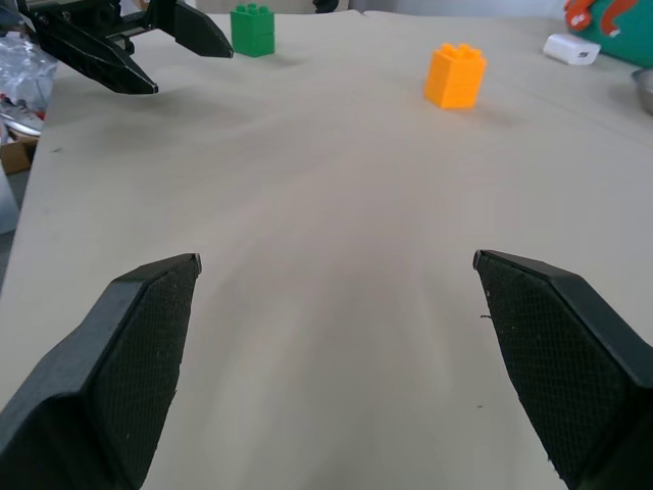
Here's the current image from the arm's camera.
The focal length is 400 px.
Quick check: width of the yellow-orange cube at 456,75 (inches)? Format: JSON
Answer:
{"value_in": 1.7}
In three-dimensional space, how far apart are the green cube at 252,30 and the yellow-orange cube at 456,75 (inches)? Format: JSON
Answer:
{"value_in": 8.1}
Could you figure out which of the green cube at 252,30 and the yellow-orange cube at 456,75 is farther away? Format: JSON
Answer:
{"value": "green cube"}
